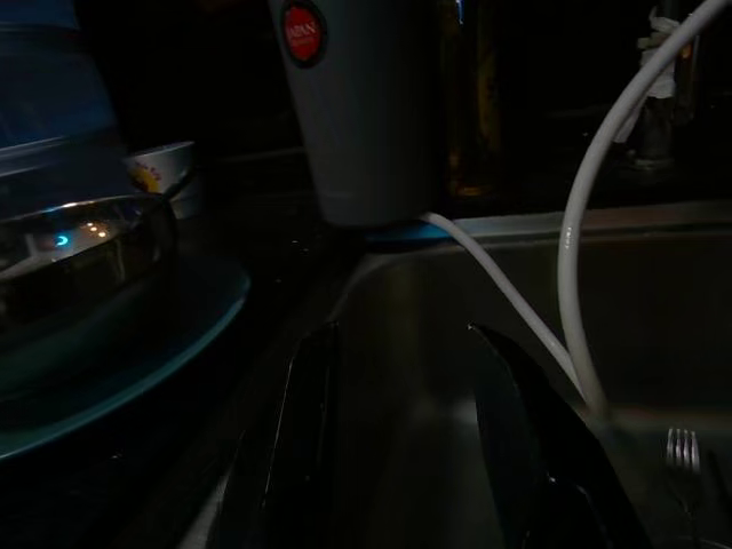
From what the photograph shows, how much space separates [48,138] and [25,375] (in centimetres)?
37.0

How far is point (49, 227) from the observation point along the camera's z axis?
300mm

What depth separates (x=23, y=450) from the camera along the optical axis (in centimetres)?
17.8

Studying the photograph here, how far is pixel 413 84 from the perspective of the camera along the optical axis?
37.0 cm

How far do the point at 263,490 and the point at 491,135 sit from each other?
0.413 meters

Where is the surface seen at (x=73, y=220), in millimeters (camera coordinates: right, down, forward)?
(-192, -30, 305)

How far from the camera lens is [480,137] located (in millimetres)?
421

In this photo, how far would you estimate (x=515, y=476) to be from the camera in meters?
0.077

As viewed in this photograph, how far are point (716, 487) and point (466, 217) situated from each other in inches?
12.21

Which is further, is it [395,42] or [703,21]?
[395,42]

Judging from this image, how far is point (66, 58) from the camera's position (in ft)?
1.671

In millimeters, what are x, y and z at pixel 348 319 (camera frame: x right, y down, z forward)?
(-11, 43, 369)

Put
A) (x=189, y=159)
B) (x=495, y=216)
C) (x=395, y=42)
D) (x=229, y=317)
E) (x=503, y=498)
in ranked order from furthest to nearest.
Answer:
1. (x=189, y=159)
2. (x=495, y=216)
3. (x=395, y=42)
4. (x=229, y=317)
5. (x=503, y=498)

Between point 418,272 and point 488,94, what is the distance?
0.171m

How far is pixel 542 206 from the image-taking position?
1.353 ft

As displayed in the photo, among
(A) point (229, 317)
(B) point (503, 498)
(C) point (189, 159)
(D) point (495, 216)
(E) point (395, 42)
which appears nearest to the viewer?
(B) point (503, 498)

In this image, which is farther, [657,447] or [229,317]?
[657,447]

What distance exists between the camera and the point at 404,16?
34.7 cm

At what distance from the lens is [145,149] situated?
589 millimetres

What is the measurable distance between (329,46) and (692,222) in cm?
32.3

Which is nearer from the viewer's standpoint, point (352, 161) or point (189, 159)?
point (352, 161)

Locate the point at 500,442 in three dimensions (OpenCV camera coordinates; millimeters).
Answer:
(26, 33, 85)

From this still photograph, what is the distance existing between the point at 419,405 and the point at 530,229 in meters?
0.202
